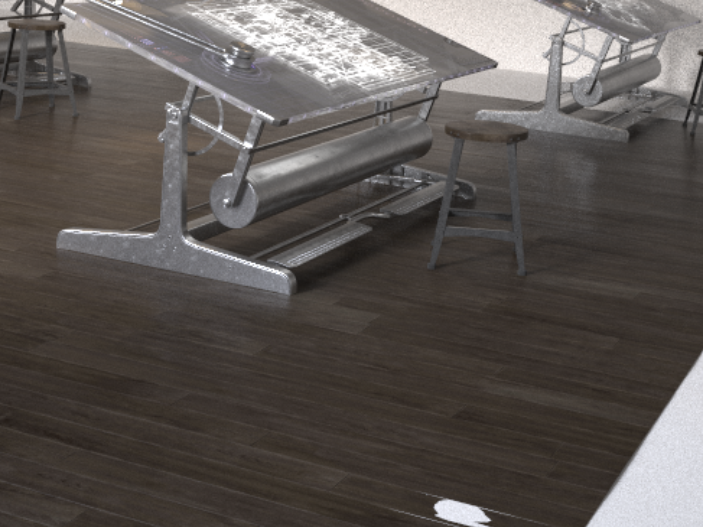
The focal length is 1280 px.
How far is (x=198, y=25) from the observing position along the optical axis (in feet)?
15.4

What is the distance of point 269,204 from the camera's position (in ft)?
14.9

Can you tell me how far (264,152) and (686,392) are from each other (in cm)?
341

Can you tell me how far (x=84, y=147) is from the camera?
21.3ft

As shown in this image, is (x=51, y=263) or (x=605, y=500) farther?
(x=51, y=263)

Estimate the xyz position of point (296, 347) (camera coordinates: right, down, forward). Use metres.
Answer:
(-0.16, 0.25, 3.90)

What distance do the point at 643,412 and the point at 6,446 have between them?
166cm

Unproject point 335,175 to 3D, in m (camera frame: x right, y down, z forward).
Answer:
(-0.06, -0.34, 4.98)

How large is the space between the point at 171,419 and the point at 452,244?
2.02 meters

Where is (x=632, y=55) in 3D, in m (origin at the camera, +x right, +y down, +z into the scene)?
(2.25, -1.65, 10.00)

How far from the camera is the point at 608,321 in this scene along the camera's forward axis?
427 cm

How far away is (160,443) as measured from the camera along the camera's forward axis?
3.21 m

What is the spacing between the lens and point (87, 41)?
419 inches

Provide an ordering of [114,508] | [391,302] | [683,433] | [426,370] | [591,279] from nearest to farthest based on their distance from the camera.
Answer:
1. [114,508]
2. [683,433]
3. [426,370]
4. [391,302]
5. [591,279]

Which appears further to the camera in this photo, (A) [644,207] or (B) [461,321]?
(A) [644,207]

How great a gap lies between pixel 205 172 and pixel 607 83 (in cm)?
284

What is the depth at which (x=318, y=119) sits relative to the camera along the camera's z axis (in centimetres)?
768

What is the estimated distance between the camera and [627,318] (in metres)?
4.31

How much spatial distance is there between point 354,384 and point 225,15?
1913 mm

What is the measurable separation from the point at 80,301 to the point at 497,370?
1.38m

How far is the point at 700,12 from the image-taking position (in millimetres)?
9681

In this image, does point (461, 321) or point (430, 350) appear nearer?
point (430, 350)

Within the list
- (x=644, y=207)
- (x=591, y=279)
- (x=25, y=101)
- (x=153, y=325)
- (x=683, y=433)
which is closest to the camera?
(x=683, y=433)
